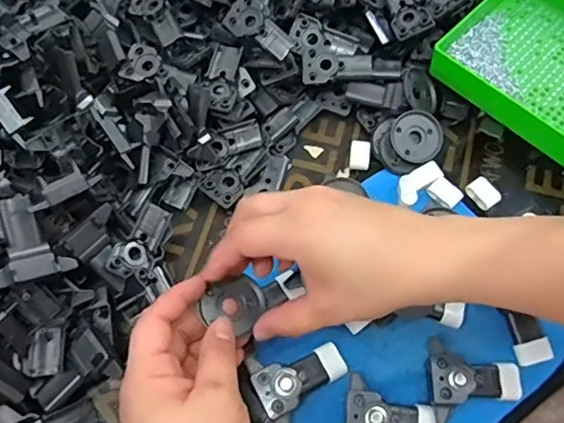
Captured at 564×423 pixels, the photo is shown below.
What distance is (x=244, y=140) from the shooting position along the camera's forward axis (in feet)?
1.46

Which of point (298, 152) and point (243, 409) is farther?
point (298, 152)

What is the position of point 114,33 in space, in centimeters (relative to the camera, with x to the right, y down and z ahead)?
(-13.9, -14.8, 44.8)

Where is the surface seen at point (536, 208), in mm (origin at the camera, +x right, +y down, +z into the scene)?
(211, -3, 439)

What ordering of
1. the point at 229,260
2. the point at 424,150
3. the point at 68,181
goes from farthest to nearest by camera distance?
1. the point at 424,150
2. the point at 68,181
3. the point at 229,260

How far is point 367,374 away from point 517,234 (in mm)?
158

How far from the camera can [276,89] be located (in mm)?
477

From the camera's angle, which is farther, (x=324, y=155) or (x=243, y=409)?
(x=324, y=155)

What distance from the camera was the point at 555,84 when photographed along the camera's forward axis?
460 millimetres

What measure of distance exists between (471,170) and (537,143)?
2.13 inches

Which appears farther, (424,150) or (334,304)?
(424,150)

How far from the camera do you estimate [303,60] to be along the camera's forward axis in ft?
1.52

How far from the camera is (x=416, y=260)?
0.916ft

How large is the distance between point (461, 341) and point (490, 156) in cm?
16.8

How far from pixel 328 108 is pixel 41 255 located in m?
0.26

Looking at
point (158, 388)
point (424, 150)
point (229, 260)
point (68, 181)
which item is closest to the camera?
point (158, 388)

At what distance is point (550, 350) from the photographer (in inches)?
14.93

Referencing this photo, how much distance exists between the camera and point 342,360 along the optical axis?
380 mm

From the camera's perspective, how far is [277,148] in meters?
0.46

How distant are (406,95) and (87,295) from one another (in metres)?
0.30

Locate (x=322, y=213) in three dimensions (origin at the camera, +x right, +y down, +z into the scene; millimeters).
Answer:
(21, 1, 280)

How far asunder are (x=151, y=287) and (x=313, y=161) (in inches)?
6.69

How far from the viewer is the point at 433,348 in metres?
0.37
